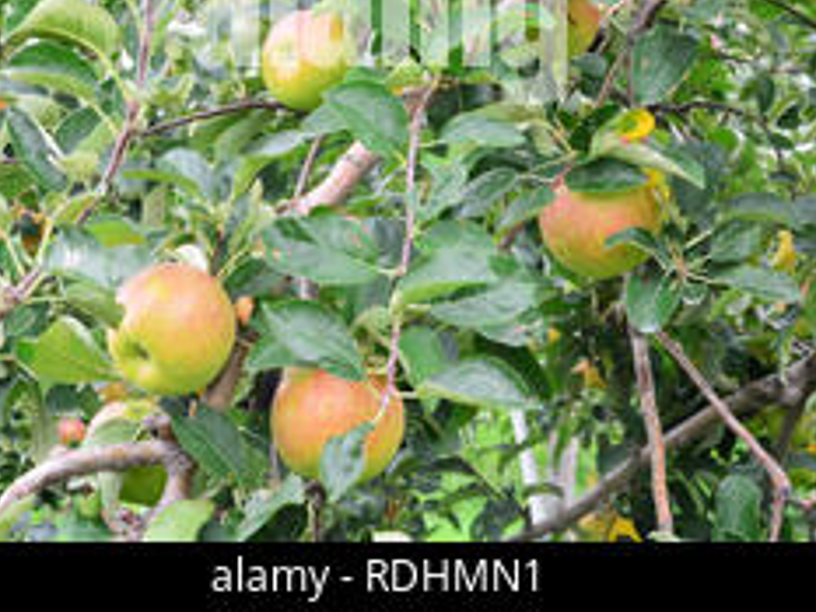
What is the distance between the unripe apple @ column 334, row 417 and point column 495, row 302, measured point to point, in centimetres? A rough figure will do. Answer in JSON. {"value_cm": 11}
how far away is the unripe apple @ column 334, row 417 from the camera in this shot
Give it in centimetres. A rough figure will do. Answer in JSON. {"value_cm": 105}
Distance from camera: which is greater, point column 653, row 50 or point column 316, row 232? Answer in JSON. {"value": "point column 653, row 50"}
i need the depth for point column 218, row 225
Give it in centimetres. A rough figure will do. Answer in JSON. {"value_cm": 112}
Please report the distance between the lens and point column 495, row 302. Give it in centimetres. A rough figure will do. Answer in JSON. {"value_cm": 103}
